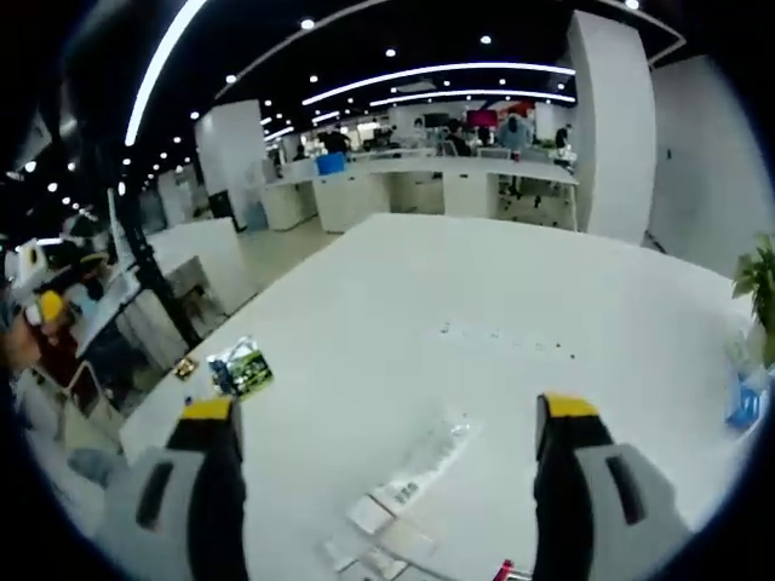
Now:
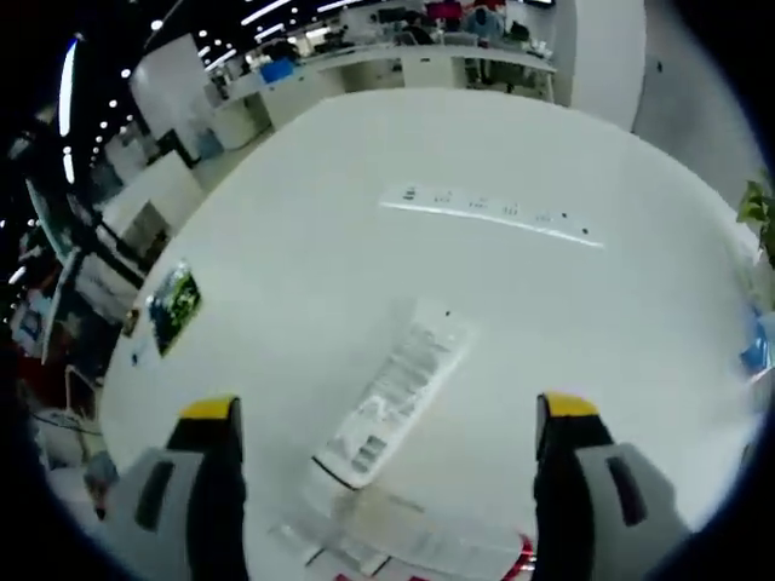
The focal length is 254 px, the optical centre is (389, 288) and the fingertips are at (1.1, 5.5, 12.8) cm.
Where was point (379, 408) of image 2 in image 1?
[415, 466]
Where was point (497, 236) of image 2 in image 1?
[505, 362]
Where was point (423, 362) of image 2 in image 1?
[445, 442]
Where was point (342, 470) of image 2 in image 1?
[386, 501]
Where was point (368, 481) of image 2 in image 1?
[404, 509]
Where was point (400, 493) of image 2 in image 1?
[423, 525]
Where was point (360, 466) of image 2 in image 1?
[400, 499]
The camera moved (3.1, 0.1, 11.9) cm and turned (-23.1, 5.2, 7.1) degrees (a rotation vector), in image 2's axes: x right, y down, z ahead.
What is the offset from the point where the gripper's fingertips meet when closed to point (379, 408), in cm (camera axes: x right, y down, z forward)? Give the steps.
Match in image 1: (415, 466)
Lens distortion: too large to triangulate
Estimated depth ≈ 17.9 cm
Right of the camera ≈ -0.8 cm
Down from the camera ≈ 9.2 cm
From the fingertips = (right, down, depth) - fingertips = (-0.8, 9.2, 17.9) - (1.1, 5.5, 12.8) = (-1.9, 3.7, 5.1) cm
Is that point where the fingertips would close? no
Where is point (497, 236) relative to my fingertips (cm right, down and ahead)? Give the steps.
Match in image 1: (505, 362)
Lens distortion: too large to triangulate
Estimated depth ≈ 24.8 cm
Right of the camera ≈ 11.4 cm
Down from the camera ≈ -5.4 cm
From the fingertips = (right, down, depth) - fingertips = (11.4, -5.4, 24.8) - (1.1, 5.5, 12.8) = (10.3, -10.9, 12.0) cm
Is that point where the fingertips would close? no
